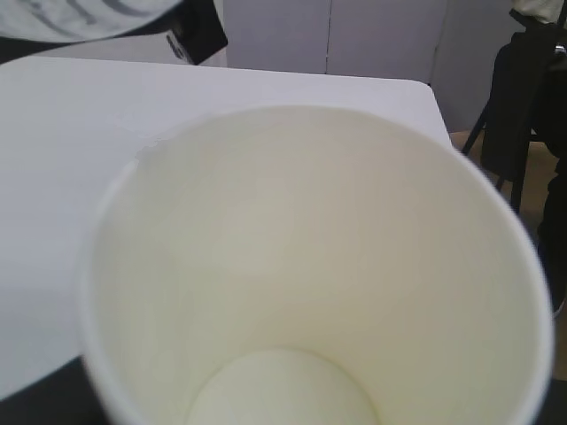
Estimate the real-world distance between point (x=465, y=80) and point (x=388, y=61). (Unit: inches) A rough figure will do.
Approximately 11 in

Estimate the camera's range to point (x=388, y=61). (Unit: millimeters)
Approximately 1629 mm

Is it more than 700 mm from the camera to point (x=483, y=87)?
Yes

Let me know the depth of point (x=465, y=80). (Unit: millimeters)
Approximately 1625 mm

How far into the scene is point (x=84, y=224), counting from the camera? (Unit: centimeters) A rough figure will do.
Approximately 33 cm

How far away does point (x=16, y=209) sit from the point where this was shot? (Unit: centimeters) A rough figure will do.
Approximately 34 cm

